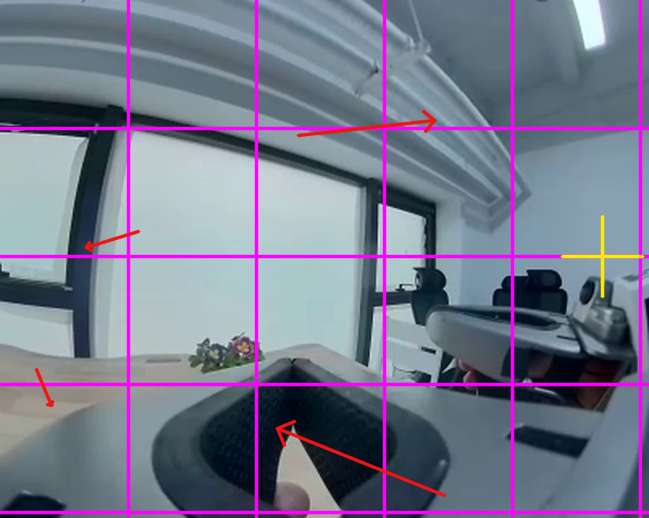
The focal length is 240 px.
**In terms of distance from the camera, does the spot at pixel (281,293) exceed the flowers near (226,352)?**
yes

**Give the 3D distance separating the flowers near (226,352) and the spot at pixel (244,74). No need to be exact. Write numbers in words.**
one hundred fifteen centimetres

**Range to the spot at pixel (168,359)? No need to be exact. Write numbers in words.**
seventy-two centimetres

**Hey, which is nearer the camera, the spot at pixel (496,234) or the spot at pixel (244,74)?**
the spot at pixel (244,74)

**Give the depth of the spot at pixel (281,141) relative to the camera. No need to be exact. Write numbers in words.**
one hundred twenty-two centimetres

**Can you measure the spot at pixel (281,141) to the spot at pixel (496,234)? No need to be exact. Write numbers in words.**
two hundred sixty-eight centimetres

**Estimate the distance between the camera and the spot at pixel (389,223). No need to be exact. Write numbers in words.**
one hundred ninety-five centimetres

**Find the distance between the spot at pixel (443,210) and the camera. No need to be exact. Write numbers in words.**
two hundred twenty-three centimetres

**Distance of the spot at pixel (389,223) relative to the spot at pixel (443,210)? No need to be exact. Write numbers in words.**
sixty-nine centimetres

